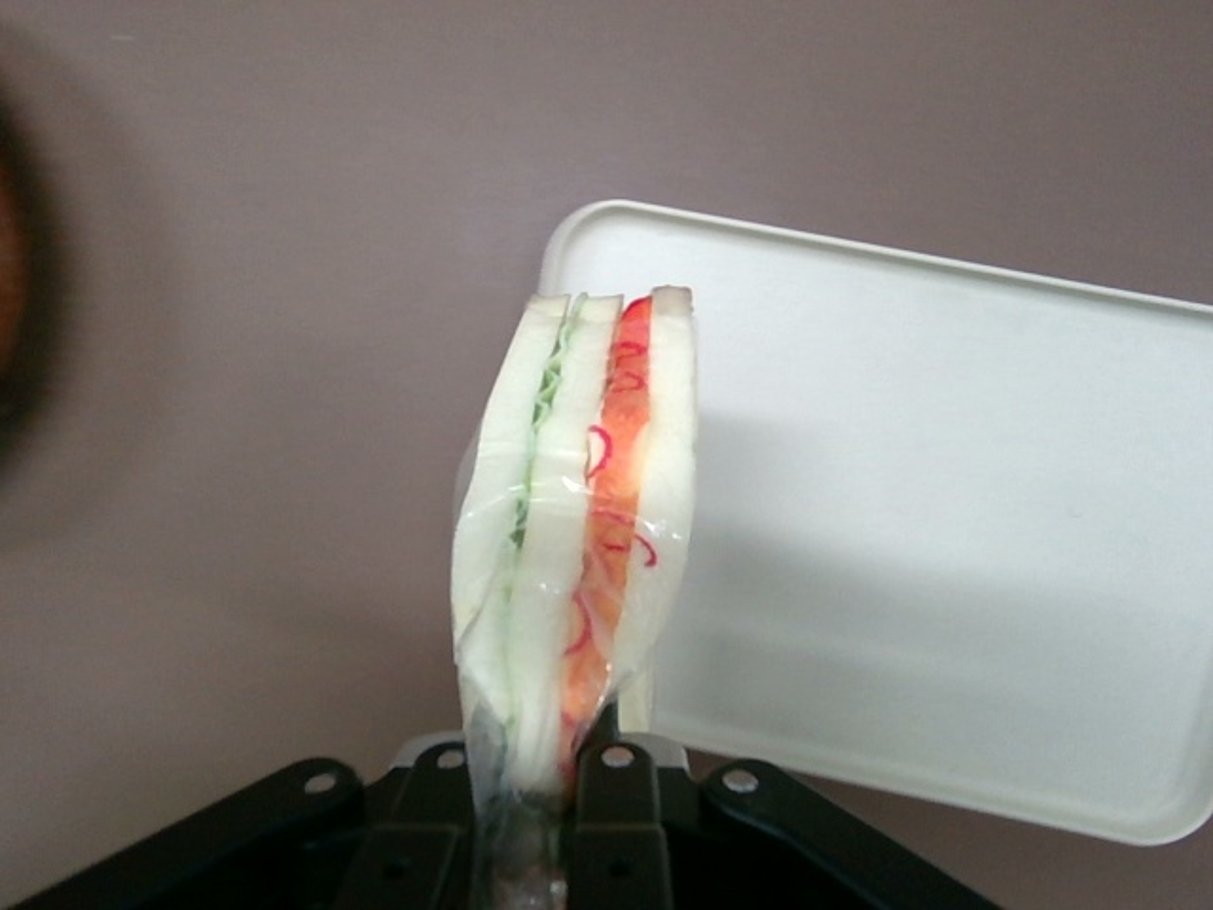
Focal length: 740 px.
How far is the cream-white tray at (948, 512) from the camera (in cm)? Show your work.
True size ≈ 27.0 cm
Edges: (834, 777), (928, 256)
Apparent size = sqrt((928 - 834)^2 + (777 - 256)^2) = 529 px
Distance = focal length * true size / apparent size = 740 * 27.0 / 529 = 37.8 cm
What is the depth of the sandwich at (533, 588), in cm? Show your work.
True size ≈ 4.5 cm
Edges: (451, 575), (668, 611)
Apparent size = sqrt((668 - 451)^2 + (611 - 575)^2) = 220 px
Distance = focal length * true size / apparent size = 740 * 4.5 / 220 = 15.1 cm
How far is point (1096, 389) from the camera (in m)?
0.354
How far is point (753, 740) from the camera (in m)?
0.388
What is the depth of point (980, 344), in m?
0.356
